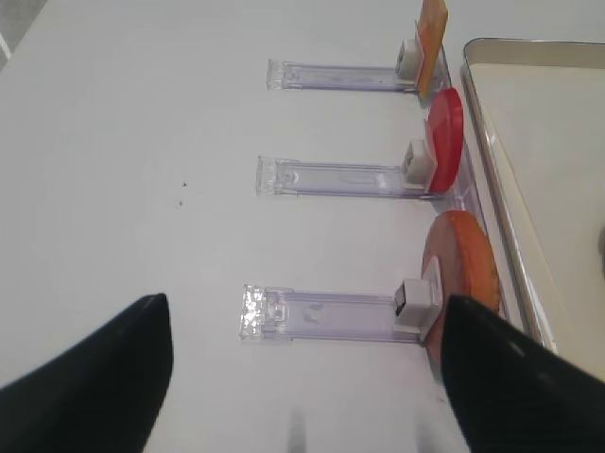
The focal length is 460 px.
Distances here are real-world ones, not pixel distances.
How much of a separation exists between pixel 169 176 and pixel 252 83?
0.424ft

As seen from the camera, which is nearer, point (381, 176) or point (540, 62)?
point (381, 176)

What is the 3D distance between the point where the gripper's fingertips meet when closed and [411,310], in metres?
0.155

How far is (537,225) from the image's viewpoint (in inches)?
13.00

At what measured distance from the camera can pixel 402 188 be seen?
0.356 meters

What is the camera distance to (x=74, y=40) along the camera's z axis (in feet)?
1.609

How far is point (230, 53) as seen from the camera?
1.547ft

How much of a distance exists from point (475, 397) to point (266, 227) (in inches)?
9.70

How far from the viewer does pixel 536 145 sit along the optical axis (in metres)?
0.378

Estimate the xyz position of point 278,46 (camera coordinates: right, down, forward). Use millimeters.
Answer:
(-26, -163, 477)

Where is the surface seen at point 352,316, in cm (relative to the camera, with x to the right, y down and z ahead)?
(3.1, 7.2, 29.8)

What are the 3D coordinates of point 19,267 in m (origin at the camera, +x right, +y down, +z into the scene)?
(-0.202, 0.044, 0.332)

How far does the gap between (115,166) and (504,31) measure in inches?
15.75

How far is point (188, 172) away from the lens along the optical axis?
37.8 cm

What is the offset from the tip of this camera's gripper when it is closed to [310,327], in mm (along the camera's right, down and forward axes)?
(3, 50, 174)

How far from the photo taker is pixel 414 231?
13.16 inches

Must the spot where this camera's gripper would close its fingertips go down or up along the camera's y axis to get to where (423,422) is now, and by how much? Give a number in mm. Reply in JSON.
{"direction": "down", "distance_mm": 92}

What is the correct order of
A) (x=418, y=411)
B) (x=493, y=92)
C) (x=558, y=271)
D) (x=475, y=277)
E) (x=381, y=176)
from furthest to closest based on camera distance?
(x=493, y=92), (x=381, y=176), (x=558, y=271), (x=418, y=411), (x=475, y=277)

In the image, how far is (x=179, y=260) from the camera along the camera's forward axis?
330mm

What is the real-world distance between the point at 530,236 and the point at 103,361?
1.008 ft

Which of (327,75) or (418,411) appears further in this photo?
(327,75)

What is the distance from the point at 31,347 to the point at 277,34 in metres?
0.363

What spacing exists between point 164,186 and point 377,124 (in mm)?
189

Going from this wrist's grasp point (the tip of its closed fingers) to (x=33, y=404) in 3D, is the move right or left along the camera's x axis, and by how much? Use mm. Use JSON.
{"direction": "left", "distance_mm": 42}

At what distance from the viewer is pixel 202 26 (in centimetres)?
50.0

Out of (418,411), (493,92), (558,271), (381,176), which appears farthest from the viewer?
(493,92)
